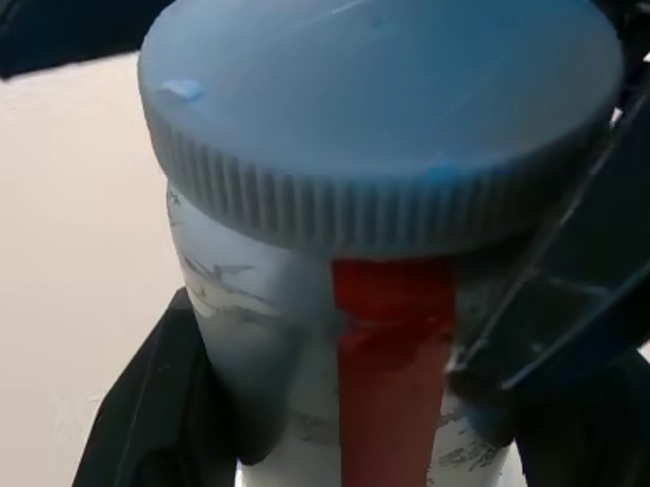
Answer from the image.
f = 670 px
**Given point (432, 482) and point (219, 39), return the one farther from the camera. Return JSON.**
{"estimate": "point (432, 482)"}

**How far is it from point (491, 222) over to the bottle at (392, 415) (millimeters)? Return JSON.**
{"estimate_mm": 30}

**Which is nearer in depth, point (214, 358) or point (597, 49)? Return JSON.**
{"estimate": "point (597, 49)"}

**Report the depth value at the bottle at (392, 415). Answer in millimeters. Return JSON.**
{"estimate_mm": 81}

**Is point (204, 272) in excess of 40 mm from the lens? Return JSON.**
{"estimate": true}

